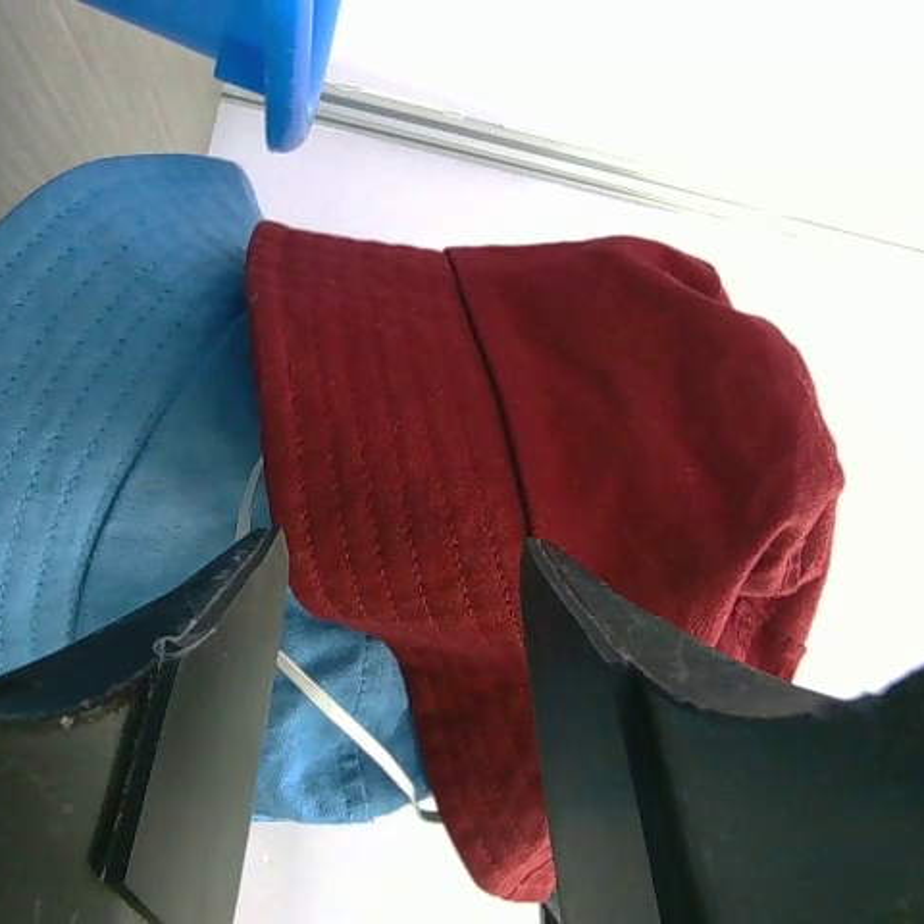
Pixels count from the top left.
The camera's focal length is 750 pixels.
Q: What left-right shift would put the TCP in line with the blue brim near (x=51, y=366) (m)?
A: Roughly 0.082 m to the left for the blue brim near (x=51, y=366).
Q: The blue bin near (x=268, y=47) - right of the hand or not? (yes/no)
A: no
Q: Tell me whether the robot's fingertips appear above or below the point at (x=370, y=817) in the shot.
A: In the shot, the robot's fingertips are above the point at (x=370, y=817).
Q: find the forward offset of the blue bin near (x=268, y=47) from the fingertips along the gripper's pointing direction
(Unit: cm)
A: Roughly 10.8 cm ahead of the tips.
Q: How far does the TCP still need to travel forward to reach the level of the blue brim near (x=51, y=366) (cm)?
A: Estimated 4.7 cm.
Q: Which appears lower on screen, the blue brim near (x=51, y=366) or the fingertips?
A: The fingertips are lower in the picture.
